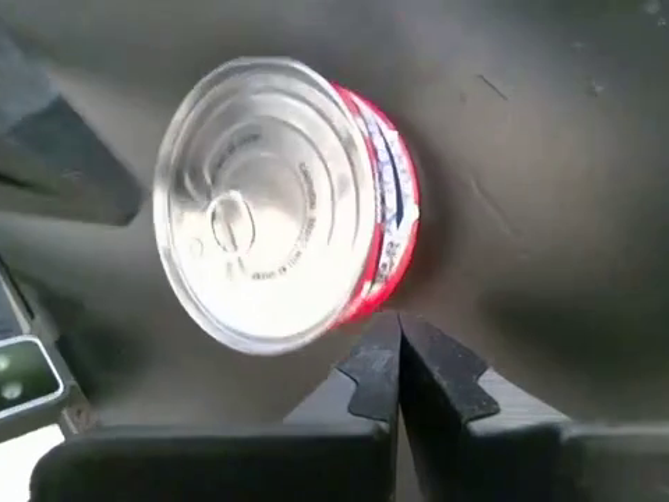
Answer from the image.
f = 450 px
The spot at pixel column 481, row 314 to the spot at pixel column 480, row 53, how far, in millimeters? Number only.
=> 76
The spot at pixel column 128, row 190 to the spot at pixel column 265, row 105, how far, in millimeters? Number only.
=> 56
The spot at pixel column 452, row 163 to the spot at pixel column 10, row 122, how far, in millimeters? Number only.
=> 124
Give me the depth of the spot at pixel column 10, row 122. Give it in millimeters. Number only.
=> 126
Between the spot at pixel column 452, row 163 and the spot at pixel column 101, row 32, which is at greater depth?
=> spot at pixel column 101, row 32
